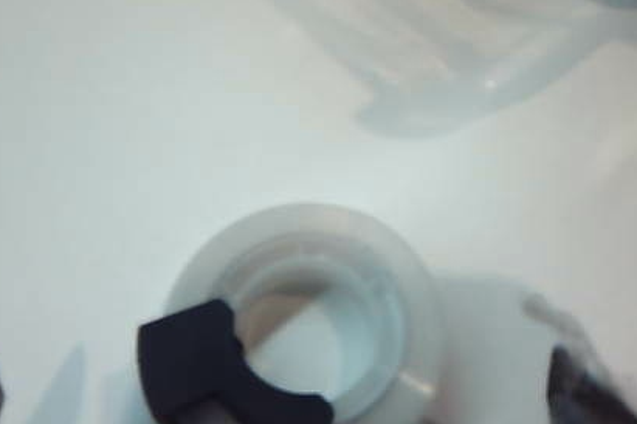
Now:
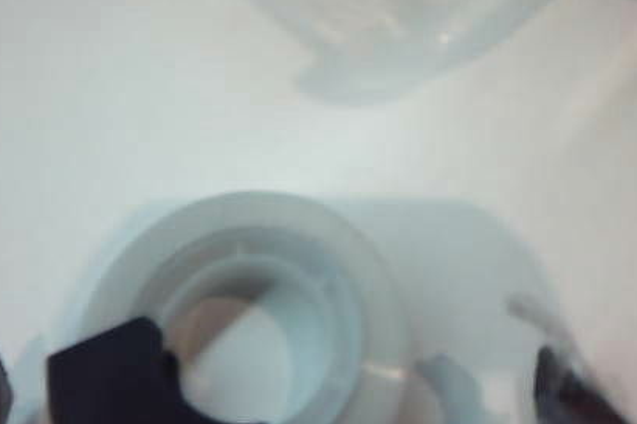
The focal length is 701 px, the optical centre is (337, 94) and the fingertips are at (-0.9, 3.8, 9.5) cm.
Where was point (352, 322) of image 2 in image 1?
[396, 319]
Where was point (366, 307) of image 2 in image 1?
[410, 307]
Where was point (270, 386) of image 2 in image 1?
[322, 371]
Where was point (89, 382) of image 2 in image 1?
[172, 350]
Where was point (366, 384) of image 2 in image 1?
[406, 373]
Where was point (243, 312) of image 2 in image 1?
[301, 309]
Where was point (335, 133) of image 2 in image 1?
[388, 161]
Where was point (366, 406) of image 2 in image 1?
[405, 391]
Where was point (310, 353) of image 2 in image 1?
[358, 345]
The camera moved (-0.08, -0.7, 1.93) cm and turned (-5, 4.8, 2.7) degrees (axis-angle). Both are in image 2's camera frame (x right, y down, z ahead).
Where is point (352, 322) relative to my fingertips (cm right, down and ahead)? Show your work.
Same point in image 1: (396, 319)
Lens distortion: small
With the camera's turn undone = (396, 319) rotated by (5, -4.8, -2.7) degrees = (345, 251)
Disparity in y = 251 − 322 = -71 px
Pixels from centre = 251 − 94 = 157 px
Depth = (focal length × move down − pixels from centre × move ahead) ÷ disparity = (701 × (-0.7) − 157 × 1.93) ÷ (-71) = (-490.7 − 303.01) ÷ (-71) = -793.71 ÷ (-71) = 11.2 cm
Right of the camera = (x − centre x) × depth ÷ focal length = (352 − 337) × 11.2 ÷ 701 = 0.2 cm
Down from the camera = (y − centre y) × depth ÷ focal length = (322 − 94) × 11.2 ÷ 701 = 3.6 cm
From the fingertips = (right, down, depth) − fingertips = (0.2, 3.6, 11.2) − (-0.9, 3.8, 9.5) = (1.1, -0.2, 1.7) cm
Between the fingers? no
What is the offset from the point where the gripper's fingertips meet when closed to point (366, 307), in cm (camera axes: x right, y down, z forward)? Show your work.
Same point in image 1: (410, 307)
Lens distortion: small
With the camera's turn undone = (410, 307) rotated by (5, -4.8, -2.7) degrees = (358, 239)
Disparity in y = 239 − 307 = -68 px
Pixels from centre = 239 − 94 = 145 px
Depth = (focal length × move down − pixels from centre × move ahead) ÷ disparity = (701 × (-0.7) − 145 × 1.93) ÷ (-68) = (-490.7 − 279.85) ÷ (-68) = -770.55 ÷ (-68) = 11.3 cm
Right of the camera = (x − centre x) × depth ÷ focal length = (366 − 337) × 11.3 ÷ 701 = 0.5 cm
Down from the camera = (y − centre y) × depth ÷ focal length = (307 − 94) × 11.3 ÷ 701 = 3.4 cm
From the fingertips = (right, down, depth) − fingertips = (0.5, 3.4, 11.3) − (-0.9, 3.8, 9.5) = (1.4, -0.4, 1.8) cm
Between the fingers? no
